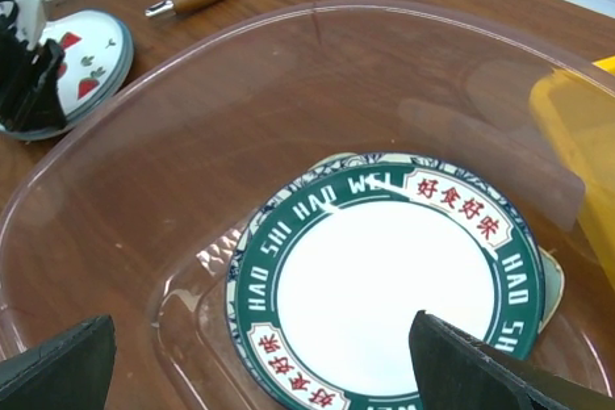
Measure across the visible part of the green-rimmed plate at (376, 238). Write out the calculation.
Actual span ≈ 20.7 cm
Opposite edges: (258, 380), (504, 198)
Apparent span = √((504 - 258)² + (380 - 198)²) = 306 px
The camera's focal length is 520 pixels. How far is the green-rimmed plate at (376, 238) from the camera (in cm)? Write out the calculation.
Distance from the camera = focal length × actual span / apparent span = 520 × 20.7 / 306 = 35.2 cm
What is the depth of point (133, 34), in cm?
67.3
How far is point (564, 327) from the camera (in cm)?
34.8
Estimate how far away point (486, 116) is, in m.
0.329
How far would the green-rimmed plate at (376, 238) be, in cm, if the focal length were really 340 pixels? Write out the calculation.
Distance from the camera = focal length × actual span / apparent span = 340 × 20.7 / 306 = 23.0 cm
